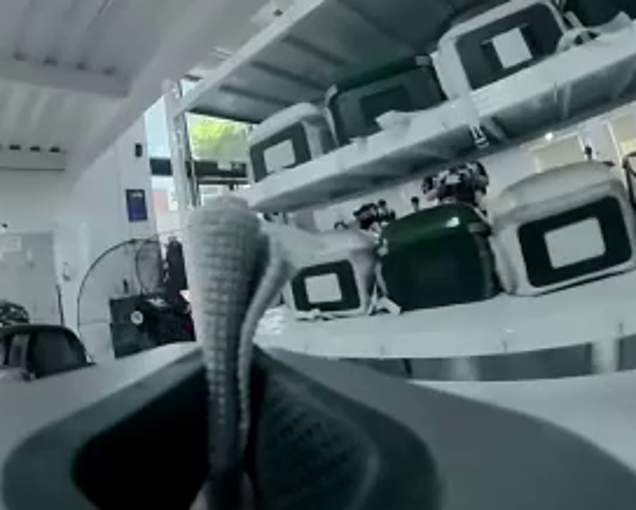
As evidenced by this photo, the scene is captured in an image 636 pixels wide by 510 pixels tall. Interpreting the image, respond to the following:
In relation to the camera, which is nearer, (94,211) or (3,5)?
(3,5)

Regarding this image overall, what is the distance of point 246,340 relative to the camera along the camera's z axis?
0.315 ft

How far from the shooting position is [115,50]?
6.580 ft

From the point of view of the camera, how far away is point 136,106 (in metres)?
2.45

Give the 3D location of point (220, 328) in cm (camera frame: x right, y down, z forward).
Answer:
(-2.5, 2.0, 9.3)

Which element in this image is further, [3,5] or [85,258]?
[85,258]

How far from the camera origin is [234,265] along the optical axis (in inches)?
3.71

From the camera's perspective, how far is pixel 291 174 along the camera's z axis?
2.927 ft

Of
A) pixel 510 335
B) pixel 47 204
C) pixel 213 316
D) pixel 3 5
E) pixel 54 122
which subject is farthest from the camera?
pixel 47 204

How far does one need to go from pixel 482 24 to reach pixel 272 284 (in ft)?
2.93

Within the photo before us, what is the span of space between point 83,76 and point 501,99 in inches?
111.65

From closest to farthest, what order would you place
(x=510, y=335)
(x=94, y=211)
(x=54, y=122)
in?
(x=510, y=335)
(x=54, y=122)
(x=94, y=211)

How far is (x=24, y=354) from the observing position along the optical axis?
0.87 metres

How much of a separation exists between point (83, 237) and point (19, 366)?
305.2 cm

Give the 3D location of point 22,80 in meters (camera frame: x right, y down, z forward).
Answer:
(-2.057, -1.153, 1.688)

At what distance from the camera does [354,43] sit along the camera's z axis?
1.05m

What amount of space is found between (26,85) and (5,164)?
1.78 metres

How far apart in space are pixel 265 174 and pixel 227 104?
41.0 centimetres

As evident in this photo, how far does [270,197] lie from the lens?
945 mm

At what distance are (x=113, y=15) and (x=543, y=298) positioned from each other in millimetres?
2565

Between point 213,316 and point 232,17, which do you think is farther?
point 232,17

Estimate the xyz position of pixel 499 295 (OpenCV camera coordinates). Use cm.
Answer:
(45.0, 11.2, 88.7)

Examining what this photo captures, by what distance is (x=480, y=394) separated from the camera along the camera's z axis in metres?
1.22
